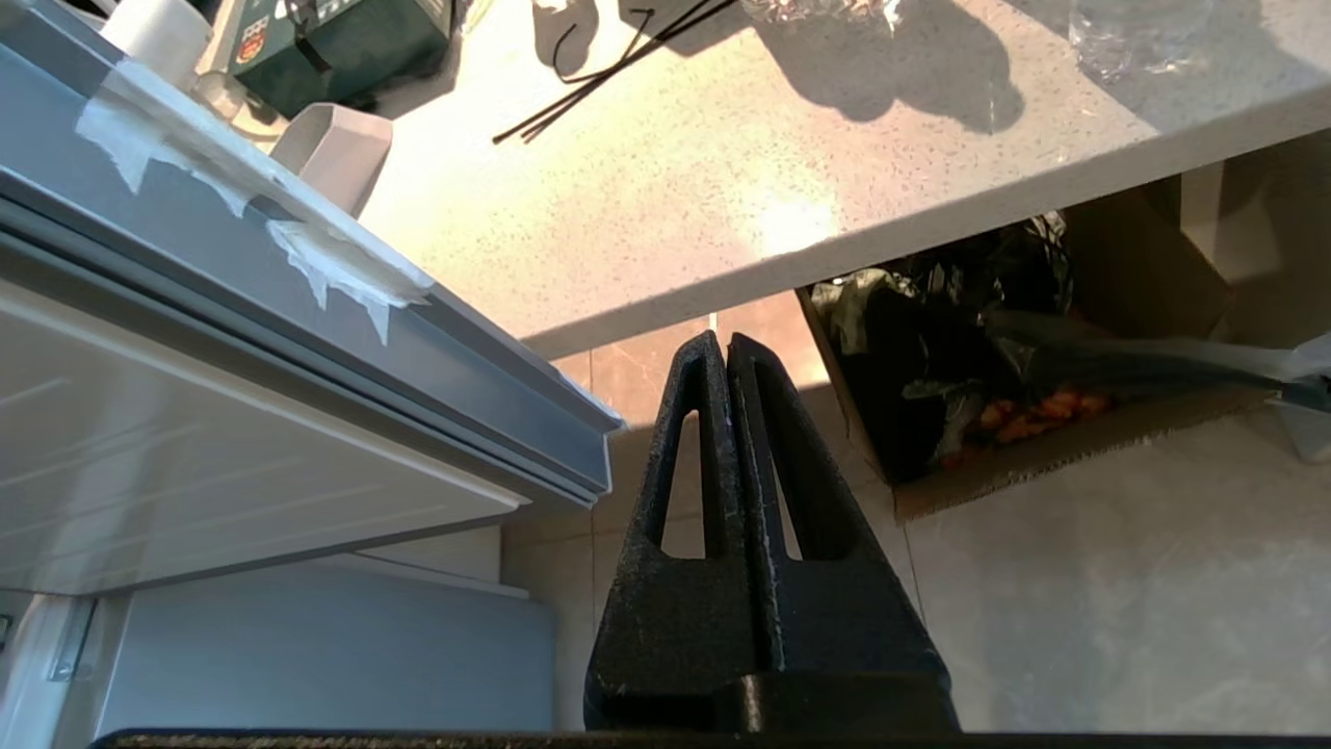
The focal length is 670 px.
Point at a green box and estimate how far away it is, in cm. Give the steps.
Location: (371, 37)
Edge pixels: (230, 59), (431, 59)
Span in the image = 431 - 230 = 201 px
Actual span: about 20.9 cm
Distance from the camera = focal length * actual span / span in the image = 670 * 20.9 / 201 = 69.7 cm
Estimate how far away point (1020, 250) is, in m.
1.10
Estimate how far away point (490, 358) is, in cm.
36.9
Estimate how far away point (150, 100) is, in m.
0.21
